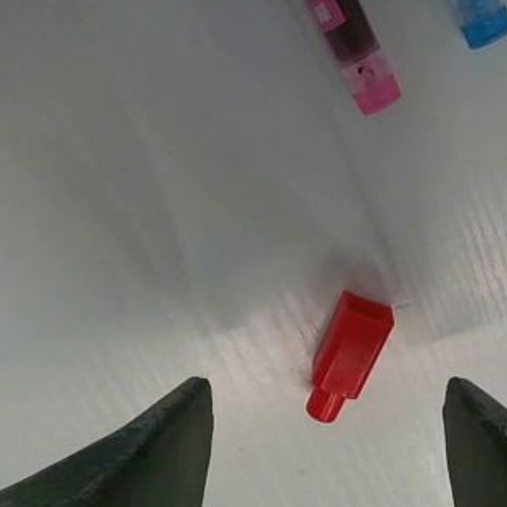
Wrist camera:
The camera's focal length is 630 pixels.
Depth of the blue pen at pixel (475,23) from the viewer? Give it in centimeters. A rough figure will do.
approx. 13cm

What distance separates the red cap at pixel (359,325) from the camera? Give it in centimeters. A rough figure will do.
approx. 15cm

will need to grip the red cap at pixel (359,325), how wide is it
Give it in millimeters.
approx. 14mm

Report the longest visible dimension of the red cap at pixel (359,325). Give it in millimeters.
approx. 35mm

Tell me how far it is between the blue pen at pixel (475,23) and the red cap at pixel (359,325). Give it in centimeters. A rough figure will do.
approx. 7cm

